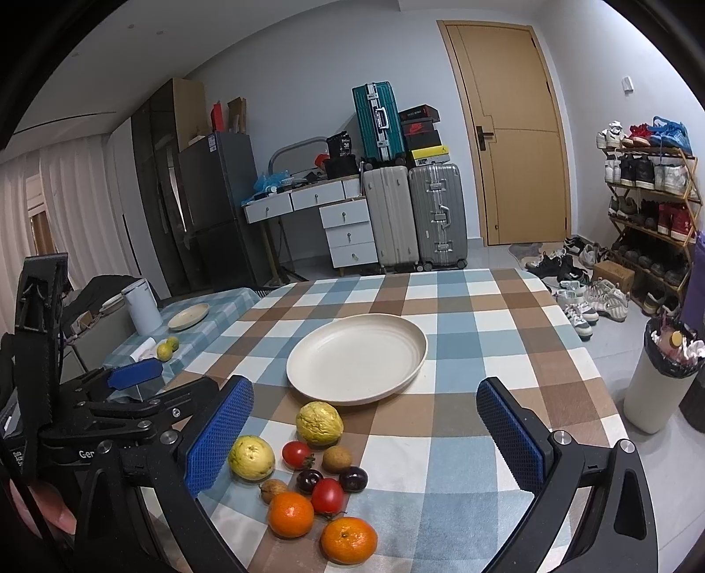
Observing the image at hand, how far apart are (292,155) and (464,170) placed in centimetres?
152.0

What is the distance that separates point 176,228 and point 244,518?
281.7 centimetres

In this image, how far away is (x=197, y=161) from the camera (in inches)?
68.45

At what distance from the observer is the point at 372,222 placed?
1.84m

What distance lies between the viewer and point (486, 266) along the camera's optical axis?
6.080 ft

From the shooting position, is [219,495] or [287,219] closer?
[219,495]

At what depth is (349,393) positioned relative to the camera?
0.33m

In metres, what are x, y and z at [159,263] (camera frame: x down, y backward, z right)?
(-0.464, -2.363, -2.312)

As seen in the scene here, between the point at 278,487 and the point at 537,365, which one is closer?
the point at 278,487

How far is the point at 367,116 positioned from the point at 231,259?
1.58 meters

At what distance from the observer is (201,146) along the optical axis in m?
1.67

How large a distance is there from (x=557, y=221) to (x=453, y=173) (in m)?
1.34

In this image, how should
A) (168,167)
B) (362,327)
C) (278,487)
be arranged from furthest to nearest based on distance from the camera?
(168,167)
(362,327)
(278,487)

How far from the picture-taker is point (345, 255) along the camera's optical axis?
6.554ft

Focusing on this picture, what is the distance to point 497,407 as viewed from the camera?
0.09m

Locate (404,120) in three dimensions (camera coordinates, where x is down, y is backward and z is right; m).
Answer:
(-1.371, -1.654, 0.291)

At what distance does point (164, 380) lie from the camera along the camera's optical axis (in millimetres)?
622
